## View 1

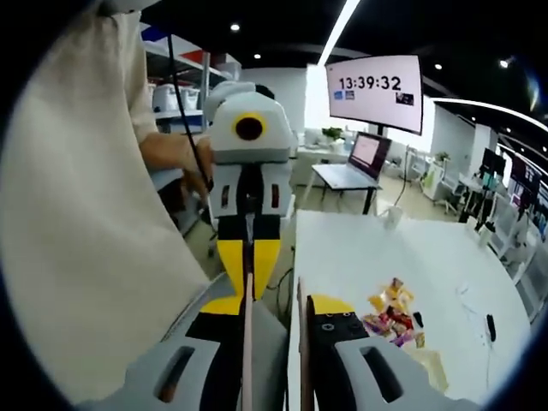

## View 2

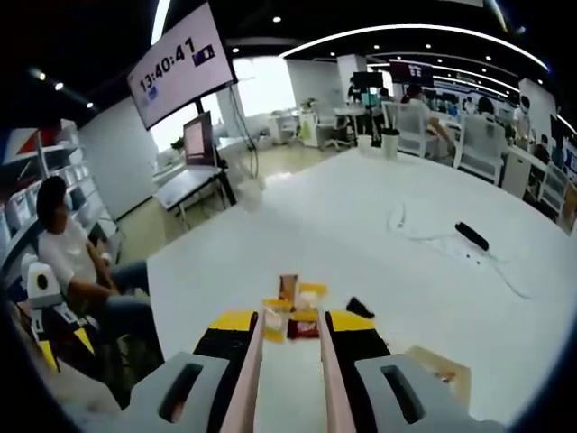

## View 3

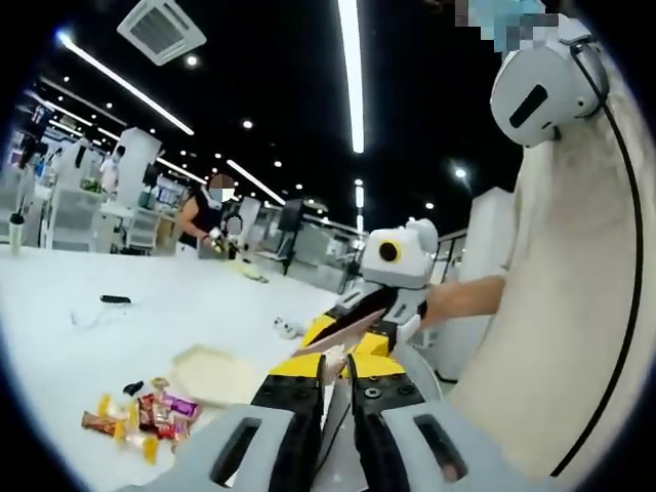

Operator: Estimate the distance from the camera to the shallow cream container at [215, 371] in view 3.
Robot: 0.39 m
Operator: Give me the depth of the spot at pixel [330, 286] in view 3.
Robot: 5.42 m
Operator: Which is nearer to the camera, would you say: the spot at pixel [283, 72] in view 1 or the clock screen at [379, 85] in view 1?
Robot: the clock screen at [379, 85] in view 1
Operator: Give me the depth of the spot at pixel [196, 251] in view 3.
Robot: 1.47 m
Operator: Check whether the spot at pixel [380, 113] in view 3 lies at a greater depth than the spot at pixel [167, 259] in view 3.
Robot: yes
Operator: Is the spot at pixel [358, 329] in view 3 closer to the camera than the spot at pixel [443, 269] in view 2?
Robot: yes
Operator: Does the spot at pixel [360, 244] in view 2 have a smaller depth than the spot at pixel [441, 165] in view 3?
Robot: yes
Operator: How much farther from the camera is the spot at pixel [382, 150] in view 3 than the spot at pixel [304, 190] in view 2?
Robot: 2.45 m
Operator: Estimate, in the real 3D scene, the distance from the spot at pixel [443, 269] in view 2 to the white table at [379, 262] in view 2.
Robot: 0.15 m
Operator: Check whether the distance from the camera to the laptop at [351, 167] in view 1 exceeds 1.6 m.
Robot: no
